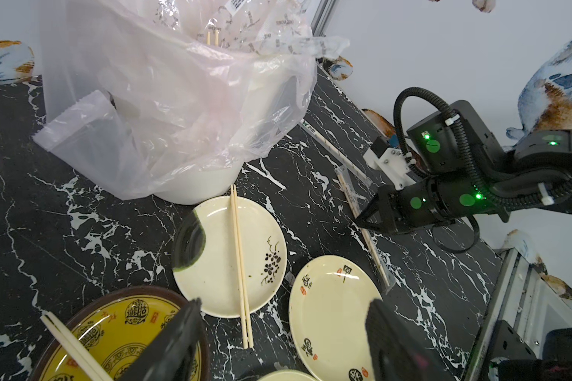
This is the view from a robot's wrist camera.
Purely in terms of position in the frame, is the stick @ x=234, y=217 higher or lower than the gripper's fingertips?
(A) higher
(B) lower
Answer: A
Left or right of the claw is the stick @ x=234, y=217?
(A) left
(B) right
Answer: A
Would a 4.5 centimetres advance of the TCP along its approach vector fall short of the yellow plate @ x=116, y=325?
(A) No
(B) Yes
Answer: B
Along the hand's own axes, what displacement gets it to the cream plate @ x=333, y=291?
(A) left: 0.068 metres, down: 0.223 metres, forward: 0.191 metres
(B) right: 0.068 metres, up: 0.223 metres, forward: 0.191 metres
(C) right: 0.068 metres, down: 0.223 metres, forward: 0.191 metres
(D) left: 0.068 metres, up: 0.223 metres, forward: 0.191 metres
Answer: C
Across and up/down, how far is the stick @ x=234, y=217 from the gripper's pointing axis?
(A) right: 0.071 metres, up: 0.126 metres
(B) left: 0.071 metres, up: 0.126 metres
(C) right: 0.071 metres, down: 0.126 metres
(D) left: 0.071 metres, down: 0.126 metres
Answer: D
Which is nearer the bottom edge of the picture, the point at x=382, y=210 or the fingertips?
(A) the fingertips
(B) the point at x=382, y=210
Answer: A
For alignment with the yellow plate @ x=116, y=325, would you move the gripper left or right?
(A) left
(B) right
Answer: A
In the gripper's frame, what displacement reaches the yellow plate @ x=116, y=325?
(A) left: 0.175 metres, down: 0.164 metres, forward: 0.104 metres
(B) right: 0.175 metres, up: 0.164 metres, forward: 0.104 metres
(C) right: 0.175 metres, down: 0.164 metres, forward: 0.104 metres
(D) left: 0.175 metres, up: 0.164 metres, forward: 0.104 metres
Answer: A
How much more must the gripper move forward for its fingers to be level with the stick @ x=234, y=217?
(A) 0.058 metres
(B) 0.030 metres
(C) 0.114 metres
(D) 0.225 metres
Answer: D
